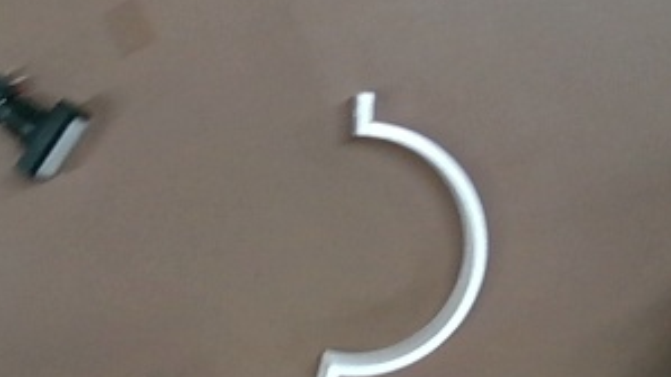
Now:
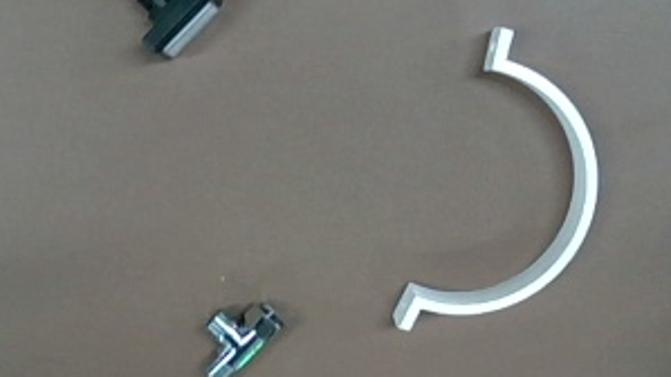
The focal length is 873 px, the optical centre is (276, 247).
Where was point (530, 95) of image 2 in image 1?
[403, 151]
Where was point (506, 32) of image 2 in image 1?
[367, 95]
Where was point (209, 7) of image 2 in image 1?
[77, 123]
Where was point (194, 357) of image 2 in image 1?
out of view
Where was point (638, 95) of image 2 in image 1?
[507, 130]
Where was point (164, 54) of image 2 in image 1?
[41, 176]
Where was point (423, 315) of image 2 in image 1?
out of view
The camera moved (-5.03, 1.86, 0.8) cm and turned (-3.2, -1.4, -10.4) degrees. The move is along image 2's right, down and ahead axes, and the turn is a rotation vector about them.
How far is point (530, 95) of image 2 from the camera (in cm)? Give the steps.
Match in image 1: (403, 151)
Lens distortion: small
Without the rotation = (403, 151) rotated by (3.2, 1.4, 10.4) degrees = (446, 128)
Disparity in x = 446 − 530 = -84 px
Pixels from centre = 446 − 276 = 170 px
Depth = (focal length × move right − pixels from centre × move ahead) ÷ disparity = (873 × (-5.03) − 170 × 0.8) ÷ (-84) = (-4391.19 − 136) ÷ (-84) = -4527.19 ÷ (-84) = 53.9 cm
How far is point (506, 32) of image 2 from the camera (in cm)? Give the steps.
Match in image 1: (367, 95)
Lens distortion: small
Without the rotation = (367, 95) rotated by (3.2, 1.4, 10.4) degrees = (420, 65)
Disparity in x = 420 − 506 = -86 px
Pixels from centre = 420 − 276 = 144 px
Depth = (focal length × move right − pixels from centre × move ahead) ÷ disparity = (873 × (-5.03) − 144 × 0.8) ÷ (-86) = (-4391.19 − 115.2) ÷ (-86) = -4506.39 ÷ (-86) = 52.4 cm
